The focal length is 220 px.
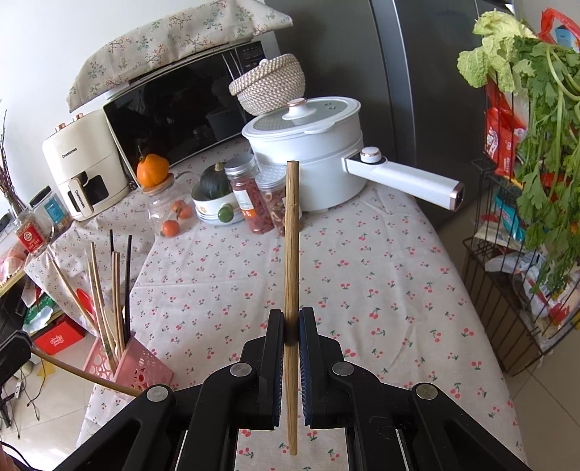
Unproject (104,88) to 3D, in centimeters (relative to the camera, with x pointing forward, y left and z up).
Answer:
(43.2, 43.4, 36.2)

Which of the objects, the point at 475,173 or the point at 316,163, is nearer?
the point at 316,163

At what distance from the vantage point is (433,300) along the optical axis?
32.0 centimetres

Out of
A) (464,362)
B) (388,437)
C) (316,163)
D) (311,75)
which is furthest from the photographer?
(311,75)

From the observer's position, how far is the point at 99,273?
701 mm

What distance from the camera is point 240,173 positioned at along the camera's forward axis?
0.450m

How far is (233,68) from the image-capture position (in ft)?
1.911

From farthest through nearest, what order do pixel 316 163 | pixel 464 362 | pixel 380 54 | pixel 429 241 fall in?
pixel 380 54 > pixel 316 163 > pixel 429 241 > pixel 464 362

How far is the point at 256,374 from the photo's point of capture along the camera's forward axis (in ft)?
0.255

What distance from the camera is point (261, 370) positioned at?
79 mm

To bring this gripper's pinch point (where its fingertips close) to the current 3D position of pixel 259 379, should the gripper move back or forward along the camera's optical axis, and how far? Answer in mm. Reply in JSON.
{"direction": "back", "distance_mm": 52}

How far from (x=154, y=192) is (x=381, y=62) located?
0.618 metres

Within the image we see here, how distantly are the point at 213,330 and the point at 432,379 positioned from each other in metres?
0.310

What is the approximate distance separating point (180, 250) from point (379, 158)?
1.464 feet

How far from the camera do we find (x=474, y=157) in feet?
2.407

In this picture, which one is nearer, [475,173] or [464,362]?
[464,362]

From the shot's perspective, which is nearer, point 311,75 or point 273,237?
point 273,237

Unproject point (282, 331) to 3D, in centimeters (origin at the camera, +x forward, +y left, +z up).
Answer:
(10.6, 0.4, -3.6)

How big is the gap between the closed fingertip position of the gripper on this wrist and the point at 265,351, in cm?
4.1

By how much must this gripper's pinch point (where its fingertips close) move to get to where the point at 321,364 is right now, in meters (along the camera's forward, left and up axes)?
(-0.046, -0.009, -0.004)

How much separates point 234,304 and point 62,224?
0.695m

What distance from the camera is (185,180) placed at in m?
0.617

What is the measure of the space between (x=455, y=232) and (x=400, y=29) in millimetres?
647

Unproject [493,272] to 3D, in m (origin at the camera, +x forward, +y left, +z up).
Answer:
(0.413, -0.396, -0.056)

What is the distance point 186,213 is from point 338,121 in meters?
0.436

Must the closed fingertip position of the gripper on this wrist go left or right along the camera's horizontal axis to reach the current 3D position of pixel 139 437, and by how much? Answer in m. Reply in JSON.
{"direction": "left", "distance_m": 0.040}

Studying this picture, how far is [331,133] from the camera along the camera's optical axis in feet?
1.378
